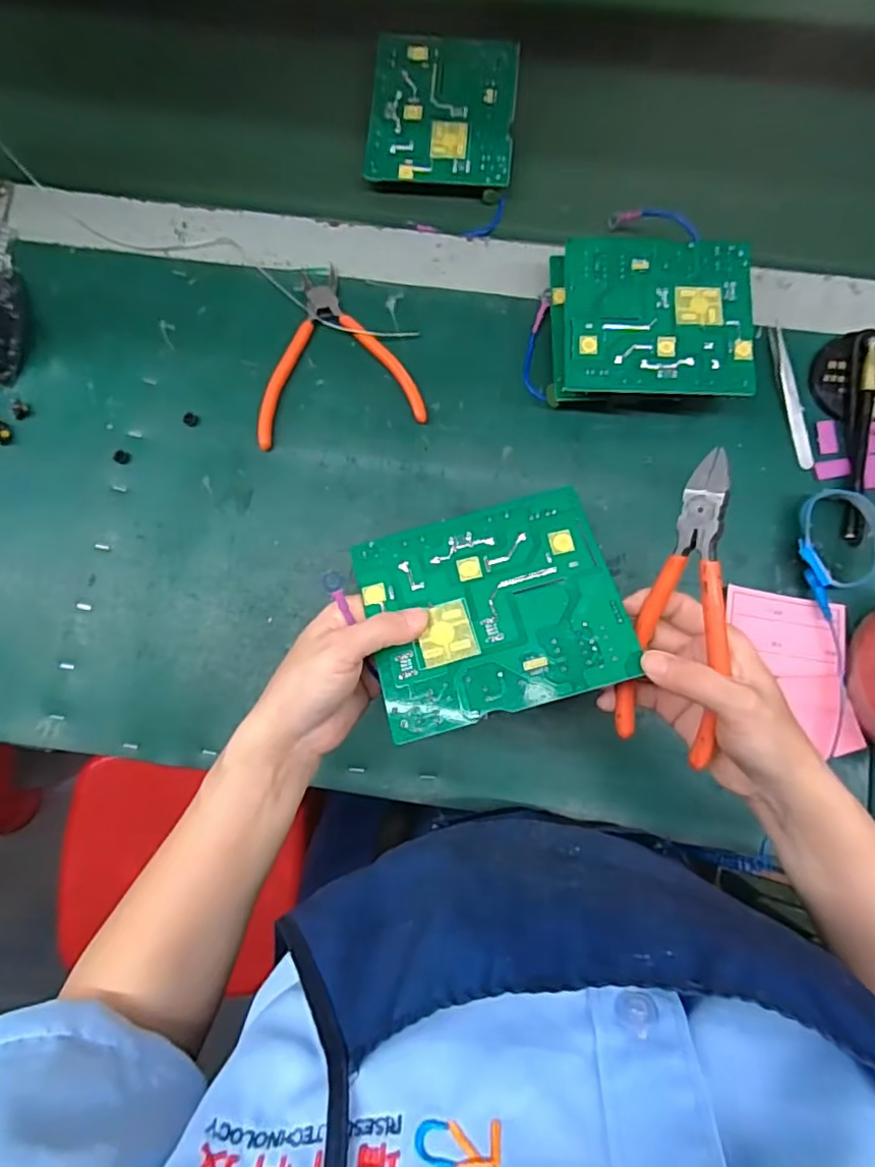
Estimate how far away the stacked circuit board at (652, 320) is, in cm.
44.3
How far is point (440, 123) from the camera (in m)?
0.479
